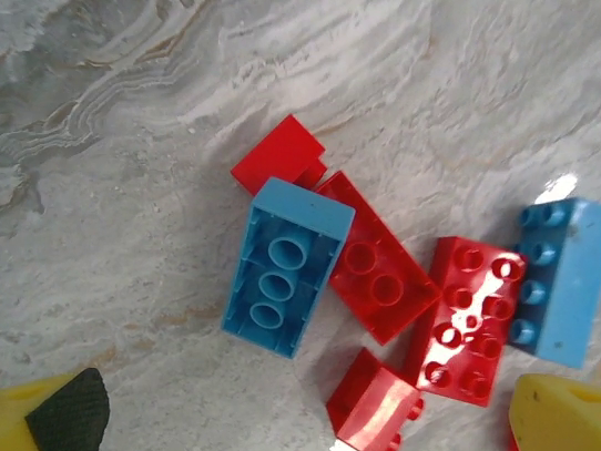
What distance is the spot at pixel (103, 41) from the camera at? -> about 7.5 in
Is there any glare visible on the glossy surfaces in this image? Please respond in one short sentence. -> Yes, bright glare is visible on some of the glossy surfaces.
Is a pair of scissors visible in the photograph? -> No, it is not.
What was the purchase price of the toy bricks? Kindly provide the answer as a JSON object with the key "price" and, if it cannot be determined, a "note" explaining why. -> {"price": null, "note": "The purchase price cannot be determined from the photograph."}
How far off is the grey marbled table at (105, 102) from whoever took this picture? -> about 7.5 in
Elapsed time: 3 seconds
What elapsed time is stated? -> 3 seconds
